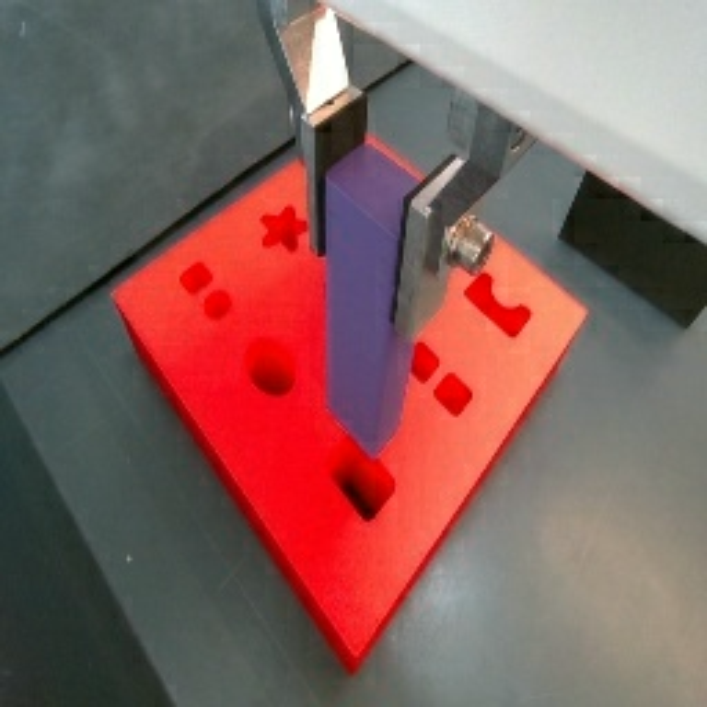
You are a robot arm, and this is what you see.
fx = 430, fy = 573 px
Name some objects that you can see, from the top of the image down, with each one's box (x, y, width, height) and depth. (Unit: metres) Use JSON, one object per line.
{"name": "red board with holes", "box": [113, 163, 472, 505], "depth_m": 0.277}
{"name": "black block", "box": [561, 174, 146, 152], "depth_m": 0.350}

